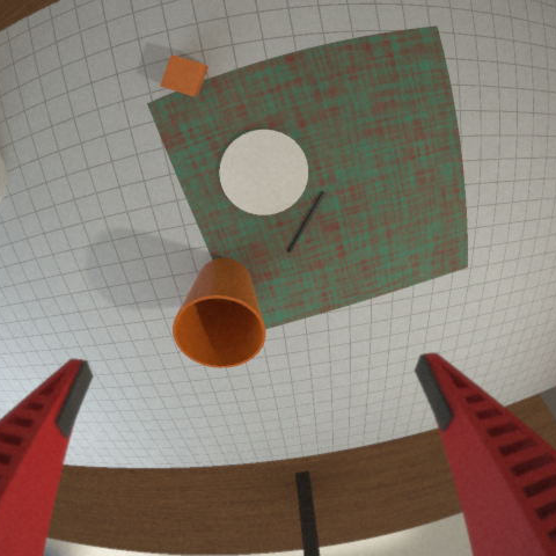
<question>What left/right and up/down correction puts the block at (184, 75) dead ahead of the jaws in centimeters? Round it. Use a full sentence.</question>
<answer>Before approaching the block at (184, 75), the arm must first move 6 cm to the left and 8 cm up.</answer>
<question>Is my end effector aligned on the coaster at (263, 172) inside 3 cm? Write 1 for yes and 0 for no.</question>
<answer>1</answer>
<question>From the fingertips, how far forward (along the gripper axis) is the driver bit at (306, 221) in centimeters? Round it. Use a full sentence.</question>
<answer>In the gripper's forward direction, the gap from the tips to the driver bit at (306, 221) measures 28 cm.</answer>
<question>Please estimate the fingertips' distance from the cup at (220, 320). Give it in centimeters. Round it. Use a full sentence.</question>
<answer>The distance separating the cup at (220, 320) from the fingertips is 30 cm.</answer>
<question>How far laterally do the gripper fingers have to travel to be aligned with the driver bit at (306, 221) in centimeters? Round it. Use a full sentence.</question>
<answer>Compared with the fingertips, the driver bit at (306, 221) sits off to the side by 6 cm to the right.</answer>
<question>Is 24 cm more than the distance from the fingertips to the spot at (447, 218)? Write 1 for yes and 0 for no.</question>
<answer>0</answer>
